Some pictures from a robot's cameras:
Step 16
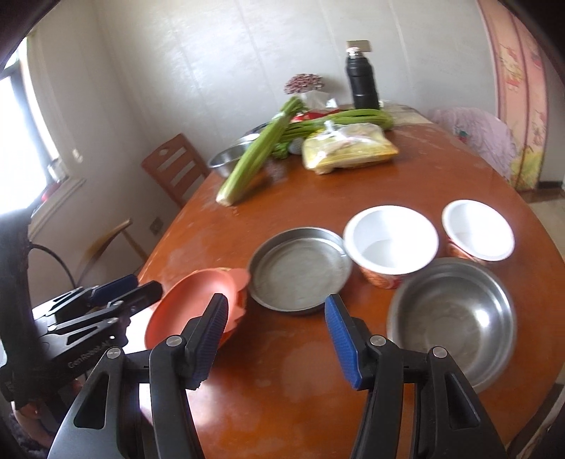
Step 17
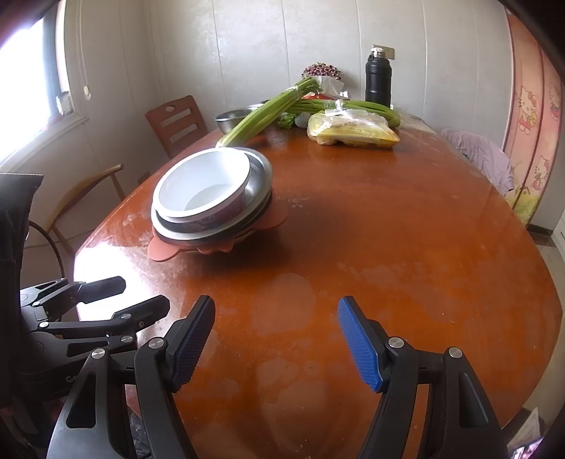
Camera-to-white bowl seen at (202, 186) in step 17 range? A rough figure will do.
0.26 m
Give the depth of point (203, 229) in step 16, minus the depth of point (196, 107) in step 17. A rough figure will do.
-0.66 m
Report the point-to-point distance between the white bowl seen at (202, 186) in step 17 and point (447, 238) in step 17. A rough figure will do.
0.32 m
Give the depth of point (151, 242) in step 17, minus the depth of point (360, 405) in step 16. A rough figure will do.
0.06 m
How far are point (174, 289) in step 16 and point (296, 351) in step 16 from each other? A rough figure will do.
0.19 m
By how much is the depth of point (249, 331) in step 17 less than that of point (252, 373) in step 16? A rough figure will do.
0.04 m
